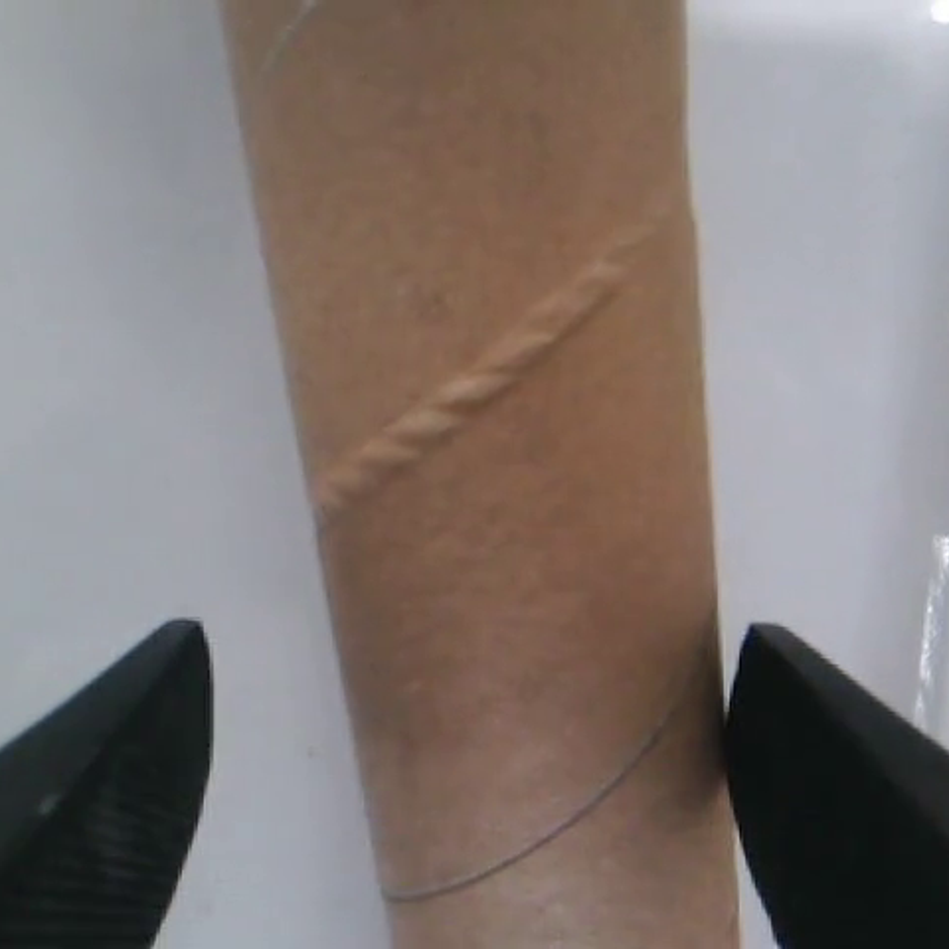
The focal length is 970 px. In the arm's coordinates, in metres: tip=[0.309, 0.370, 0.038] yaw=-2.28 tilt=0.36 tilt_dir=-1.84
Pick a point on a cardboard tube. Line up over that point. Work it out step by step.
Cardboard tube: pixel (469, 163)
Going straight down, the gripper lands at: (480, 694)
Error right in the picture ~ -0.007 m
Error up in the picture ~ 0.061 m
Picture right, in the arm's axes = (cos(yaw), sin(yaw)) = (cos(-2.28), sin(-2.28)) = (-0.651, -0.759)
Picture up, in the arm's axes = (-sin(yaw), cos(yaw)) = (0.759, -0.651)
Move = error right * picture right + error up * picture up = -0.007 * (-0.651, -0.759) + 0.061 * (0.759, -0.651) = (0.051, -0.034) m
Target = tip + move = (0.309, 0.370) + (0.051, -0.034) = (0.360, 0.336) m
Distance to move = sqrt(0.051**2 + (-0.034)**2) = 0.061 m
Already lined up (within 0.02 m)? 0.061 >= 0.02, so no
